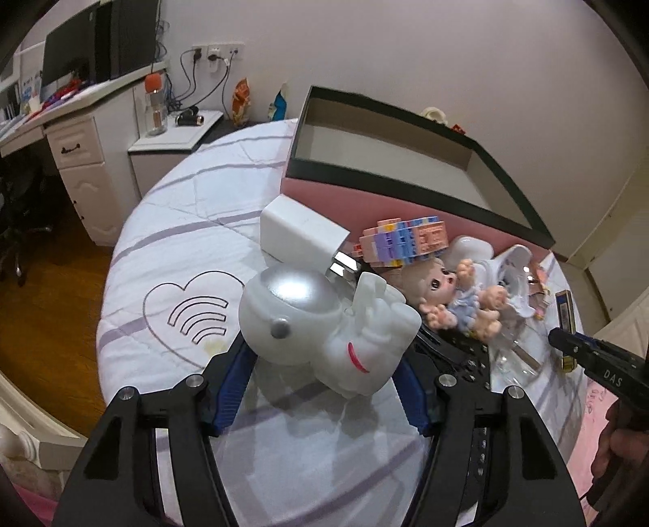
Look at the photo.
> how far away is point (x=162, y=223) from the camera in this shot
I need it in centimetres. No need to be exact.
16
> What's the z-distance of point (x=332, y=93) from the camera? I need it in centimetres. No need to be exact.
29
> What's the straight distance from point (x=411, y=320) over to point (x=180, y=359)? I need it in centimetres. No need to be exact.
11
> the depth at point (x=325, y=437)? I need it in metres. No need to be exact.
0.10
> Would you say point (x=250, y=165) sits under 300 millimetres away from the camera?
yes
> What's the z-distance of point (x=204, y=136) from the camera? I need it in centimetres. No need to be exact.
82
